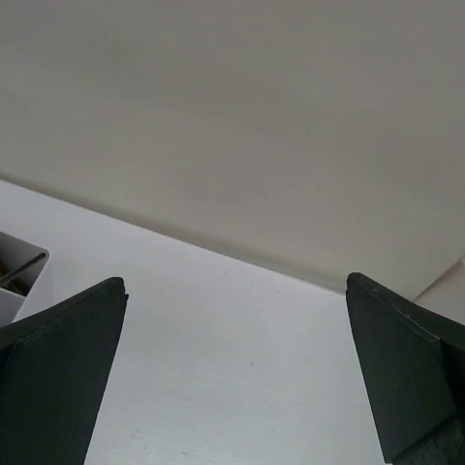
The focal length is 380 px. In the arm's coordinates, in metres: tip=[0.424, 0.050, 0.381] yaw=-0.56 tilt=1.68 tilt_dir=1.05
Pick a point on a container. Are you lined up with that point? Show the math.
Container: pixel (7, 306)
Going straight down, the gripper lands: below the image
Offset right in the image ≈ -0.170 m
Offset up in the image ≈ 0.135 m
Image right, in the arm's axes = (cos(yaw), sin(yaw)) = (cos(-0.56), sin(-0.56)) = (0.847, -0.531)
Image up, in the arm's axes = (-sin(yaw), cos(yaw)) = (0.531, 0.847)
Move = offset right · image right + offset up · image up = -0.170 · (0.847, -0.531) + 0.135 · (0.531, 0.847) = (-0.072, 0.205) m
Goal = tip + move = (0.424, 0.050) + (-0.072, 0.205) = (0.352, 0.255) m
Distance to move = √((-0.072)² + 0.205²) = 0.217 m
Lined up (within 0.02 m)? 0.217 ≥ 0.02, so no
